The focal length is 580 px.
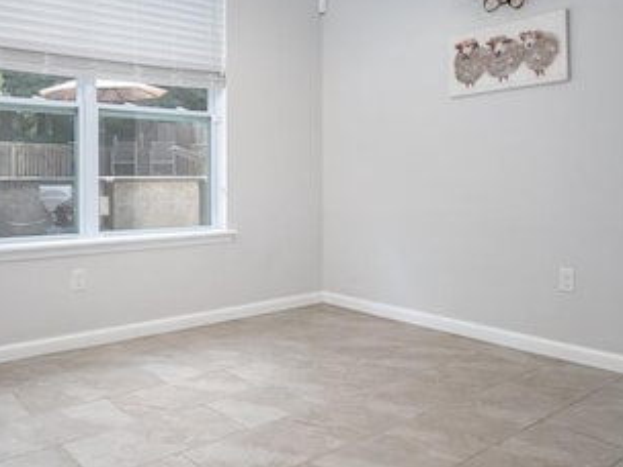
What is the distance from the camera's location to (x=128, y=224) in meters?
3.67

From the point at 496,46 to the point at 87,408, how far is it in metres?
2.94

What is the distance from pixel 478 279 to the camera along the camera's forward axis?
3752mm

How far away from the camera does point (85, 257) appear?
3342mm

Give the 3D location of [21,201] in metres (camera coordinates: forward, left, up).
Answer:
(3.16, 1.66, 0.18)

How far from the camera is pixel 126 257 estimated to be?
353cm

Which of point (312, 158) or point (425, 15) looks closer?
point (425, 15)

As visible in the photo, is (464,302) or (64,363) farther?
(464,302)

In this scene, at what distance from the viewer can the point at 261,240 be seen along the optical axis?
427 centimetres

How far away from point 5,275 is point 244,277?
5.43 ft

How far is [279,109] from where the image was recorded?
4.31 metres

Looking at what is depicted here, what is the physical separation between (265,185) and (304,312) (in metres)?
0.98

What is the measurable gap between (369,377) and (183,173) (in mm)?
1858

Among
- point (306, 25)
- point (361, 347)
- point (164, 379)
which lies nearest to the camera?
point (164, 379)

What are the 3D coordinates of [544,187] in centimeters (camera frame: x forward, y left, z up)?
(342, -127, 27)

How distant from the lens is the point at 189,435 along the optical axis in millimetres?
2283

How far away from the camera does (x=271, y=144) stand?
4282 mm

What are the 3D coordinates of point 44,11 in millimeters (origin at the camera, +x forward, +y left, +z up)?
(3063, 1508, 1252)

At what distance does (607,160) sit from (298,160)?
2.07 meters

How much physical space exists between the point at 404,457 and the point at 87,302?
2.06 metres

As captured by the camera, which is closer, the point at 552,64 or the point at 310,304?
the point at 552,64

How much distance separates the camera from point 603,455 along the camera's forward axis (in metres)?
2.28

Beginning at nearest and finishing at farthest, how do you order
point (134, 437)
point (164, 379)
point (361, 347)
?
point (134, 437) < point (164, 379) < point (361, 347)
